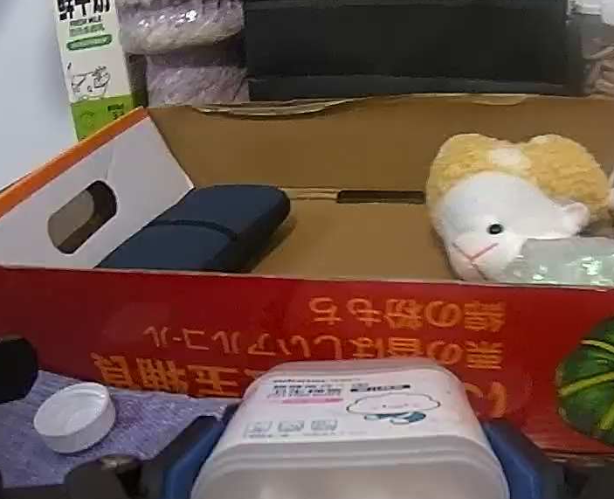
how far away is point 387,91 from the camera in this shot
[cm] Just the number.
49.7
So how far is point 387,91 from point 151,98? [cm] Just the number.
23.5
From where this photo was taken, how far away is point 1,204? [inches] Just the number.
12.0
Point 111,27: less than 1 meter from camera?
yes
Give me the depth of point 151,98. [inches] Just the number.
23.6
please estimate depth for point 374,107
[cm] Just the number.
40.4
